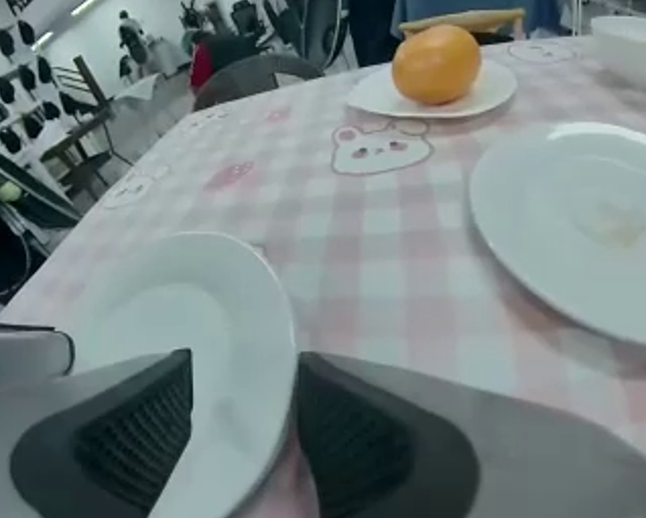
The camera sees the spot at column 458, row 82 at a depth of 22.1 cm.
The camera sees the spot at column 15, row 305 at a depth of 19.1 cm.
The camera sees the spot at column 303, row 153 at a depth of 24.8 cm.
The camera sees the spot at column 470, row 315 at a depth of 12.8 cm.
The camera sees the spot at column 295, row 66 at a depth of 110.0 cm.
